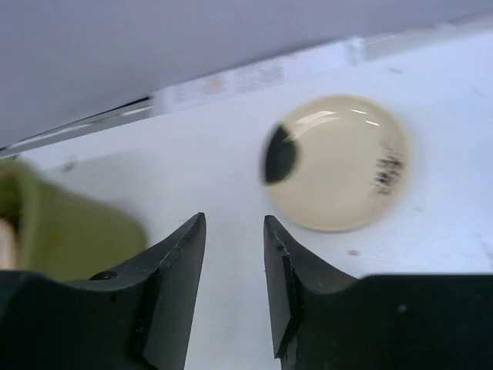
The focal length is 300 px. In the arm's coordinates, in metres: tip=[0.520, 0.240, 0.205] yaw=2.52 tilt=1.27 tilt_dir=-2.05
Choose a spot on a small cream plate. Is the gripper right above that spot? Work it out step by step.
Small cream plate: pixel (336, 165)
Spot straight below the gripper: (314, 262)
Gap right in the image ≈ 0.030 m
Gap up in the image ≈ 0.101 m
Image right, in the arm's axes = (cos(yaw), sin(yaw)) = (cos(2.52), sin(2.52)) = (-0.813, 0.582)
Image up, in the arm's axes = (-sin(yaw), cos(yaw)) = (-0.582, -0.813)
Move = gap right × image right + gap up × image up = 0.030 × (-0.813, 0.582) + 0.101 × (-0.582, -0.813) = (-0.083, -0.065) m
New position = tip + move = (0.520, 0.240) + (-0.083, -0.065) = (0.437, 0.175) m
Length of the move = √((-0.083)² + (-0.065)²) = 0.105 m
Lined up (within 0.02 m)? 0.105 ≥ 0.02, so no
